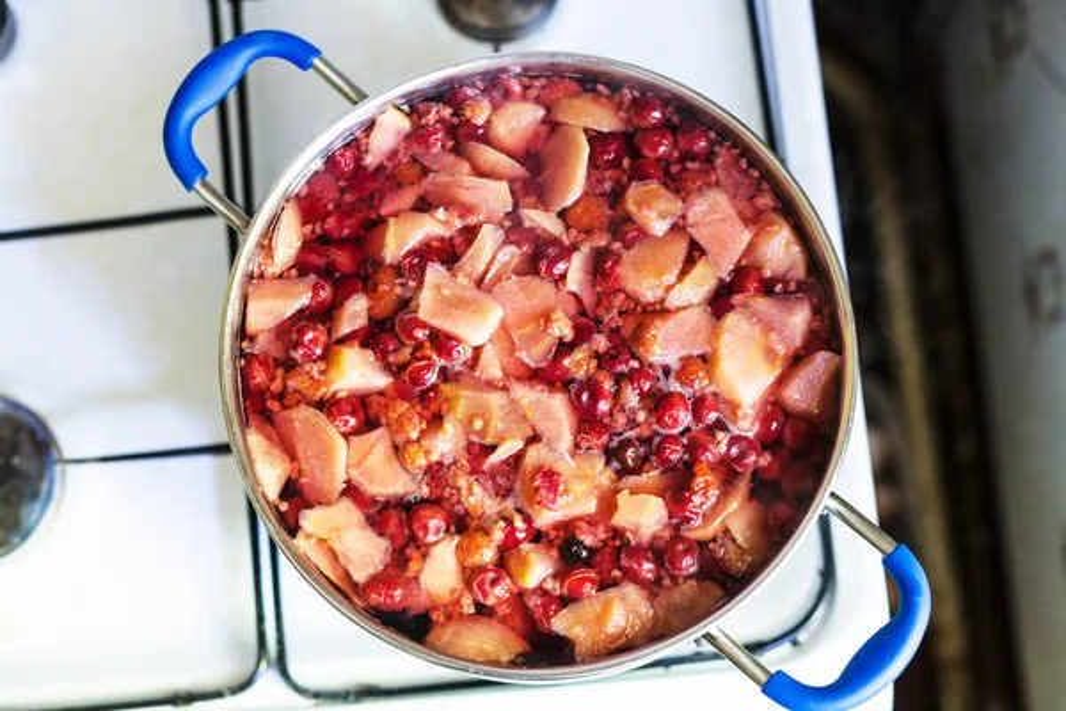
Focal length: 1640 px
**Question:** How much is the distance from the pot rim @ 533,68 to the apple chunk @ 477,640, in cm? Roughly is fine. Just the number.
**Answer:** 23

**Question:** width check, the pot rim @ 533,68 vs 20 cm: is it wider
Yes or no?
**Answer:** yes

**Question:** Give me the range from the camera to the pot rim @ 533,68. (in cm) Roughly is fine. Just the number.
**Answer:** 68

